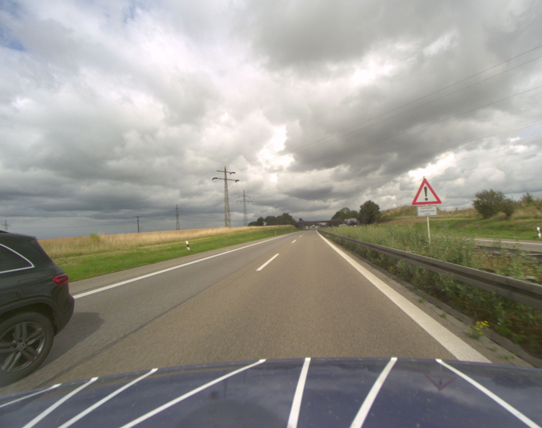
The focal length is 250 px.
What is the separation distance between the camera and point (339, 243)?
2036 cm

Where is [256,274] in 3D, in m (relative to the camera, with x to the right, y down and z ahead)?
(-0.48, 2.22, 9.38)

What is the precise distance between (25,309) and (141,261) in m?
12.8

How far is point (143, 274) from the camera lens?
11.0 m

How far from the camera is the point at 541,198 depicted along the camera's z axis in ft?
92.6

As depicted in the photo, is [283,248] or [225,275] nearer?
[225,275]

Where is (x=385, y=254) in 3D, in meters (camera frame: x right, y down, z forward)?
(4.10, 1.42, 8.54)

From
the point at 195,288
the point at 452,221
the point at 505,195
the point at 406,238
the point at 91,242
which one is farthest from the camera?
the point at 452,221

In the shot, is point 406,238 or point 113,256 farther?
point 113,256

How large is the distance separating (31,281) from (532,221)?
103 ft

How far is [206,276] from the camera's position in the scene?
31.6ft

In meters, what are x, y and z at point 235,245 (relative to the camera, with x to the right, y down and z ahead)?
(-3.56, 3.40, 27.90)

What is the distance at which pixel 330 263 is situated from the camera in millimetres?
11133

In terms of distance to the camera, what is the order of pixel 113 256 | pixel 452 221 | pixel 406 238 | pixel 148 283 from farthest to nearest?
pixel 452 221
pixel 113 256
pixel 406 238
pixel 148 283

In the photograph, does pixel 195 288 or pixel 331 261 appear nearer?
pixel 195 288

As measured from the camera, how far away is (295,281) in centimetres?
781

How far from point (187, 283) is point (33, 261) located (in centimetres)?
525

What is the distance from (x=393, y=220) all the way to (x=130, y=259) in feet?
205

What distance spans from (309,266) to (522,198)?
38.8 meters

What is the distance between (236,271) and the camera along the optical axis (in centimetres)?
1029

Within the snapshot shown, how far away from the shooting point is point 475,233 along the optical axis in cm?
2490

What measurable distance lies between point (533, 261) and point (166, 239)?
26.4m

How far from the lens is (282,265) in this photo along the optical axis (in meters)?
11.2
